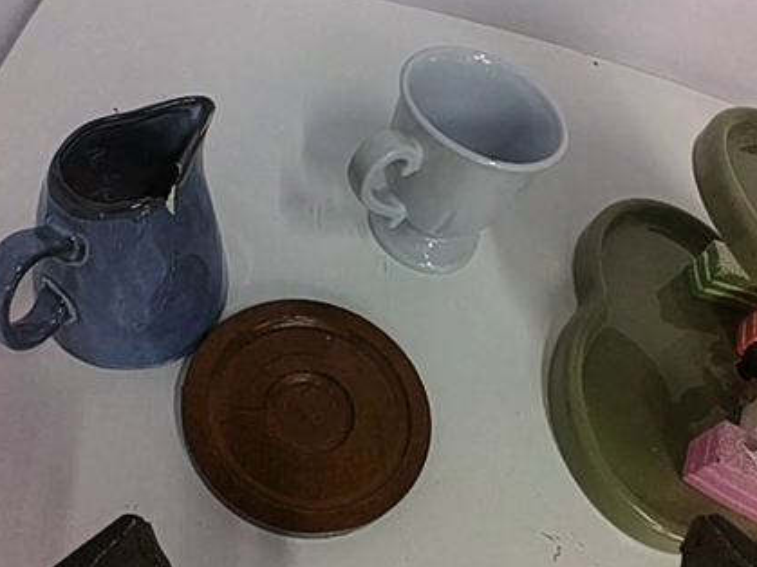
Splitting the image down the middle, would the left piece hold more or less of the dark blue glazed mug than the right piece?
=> More.
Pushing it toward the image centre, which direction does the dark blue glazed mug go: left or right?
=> Right.
